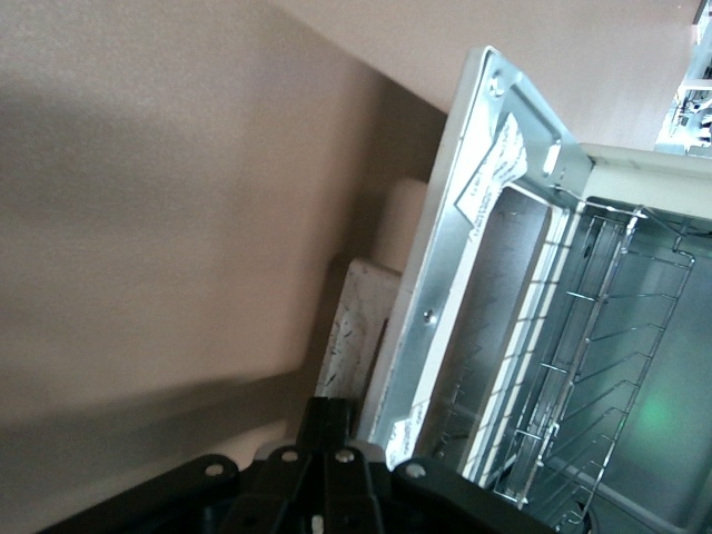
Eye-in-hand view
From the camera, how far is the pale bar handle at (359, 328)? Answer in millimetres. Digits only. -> 155
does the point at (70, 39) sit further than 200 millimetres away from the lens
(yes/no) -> no
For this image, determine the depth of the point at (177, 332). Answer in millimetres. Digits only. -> 134
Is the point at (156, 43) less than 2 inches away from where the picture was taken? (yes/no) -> no
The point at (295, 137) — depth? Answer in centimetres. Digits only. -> 14.4
